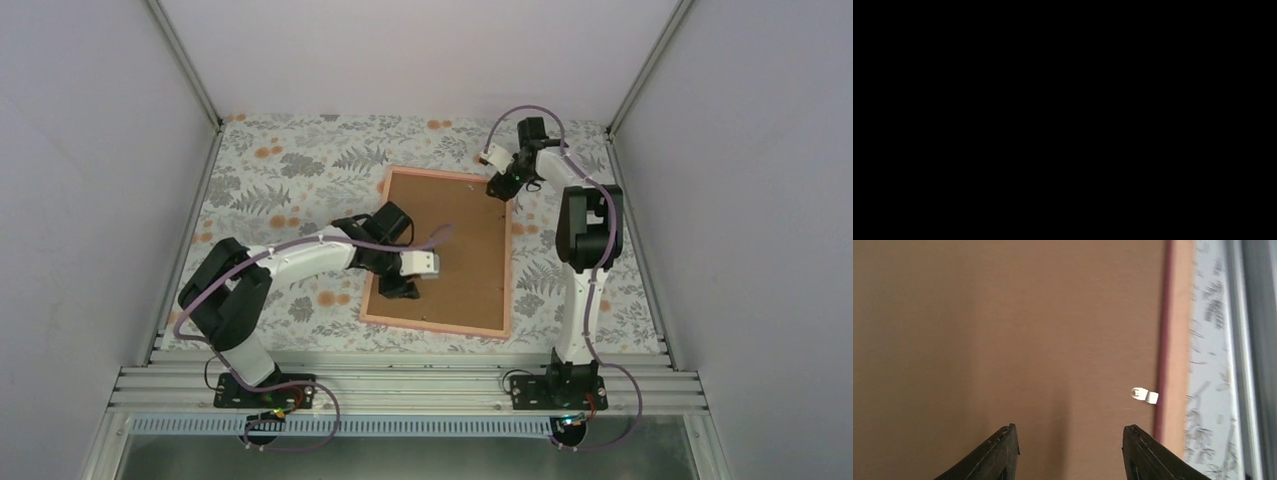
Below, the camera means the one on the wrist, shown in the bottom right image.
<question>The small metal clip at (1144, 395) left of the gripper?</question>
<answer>no</answer>
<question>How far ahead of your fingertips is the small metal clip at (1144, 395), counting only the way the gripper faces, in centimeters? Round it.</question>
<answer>6 centimeters</answer>
